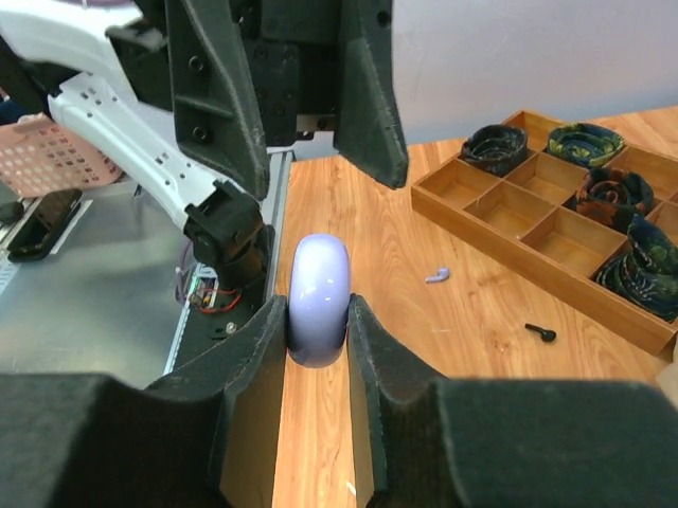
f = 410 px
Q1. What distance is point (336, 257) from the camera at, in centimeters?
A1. Approximately 14 cm.

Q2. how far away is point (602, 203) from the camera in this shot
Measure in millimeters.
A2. 469 mm, roughly.

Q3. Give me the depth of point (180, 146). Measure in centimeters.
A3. Approximately 19 cm.

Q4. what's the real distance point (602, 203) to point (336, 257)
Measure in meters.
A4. Close to 0.46 m.

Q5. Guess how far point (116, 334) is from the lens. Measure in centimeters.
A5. About 56 cm.

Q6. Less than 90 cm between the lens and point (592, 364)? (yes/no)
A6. Yes

